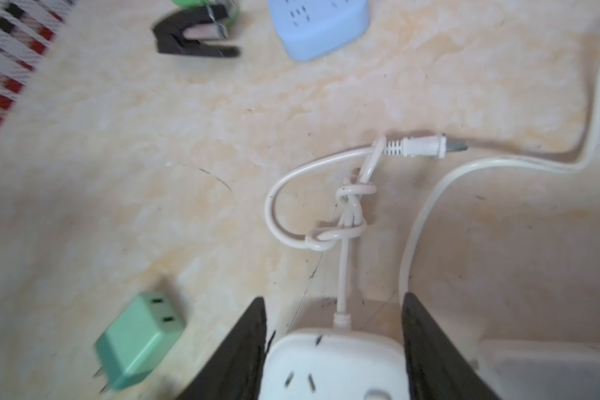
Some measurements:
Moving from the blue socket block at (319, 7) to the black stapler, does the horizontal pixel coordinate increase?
No

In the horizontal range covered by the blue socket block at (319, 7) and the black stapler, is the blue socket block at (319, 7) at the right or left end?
Right

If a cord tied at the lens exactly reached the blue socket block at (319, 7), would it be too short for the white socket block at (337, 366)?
No

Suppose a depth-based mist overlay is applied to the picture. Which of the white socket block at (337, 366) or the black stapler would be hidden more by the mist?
The black stapler

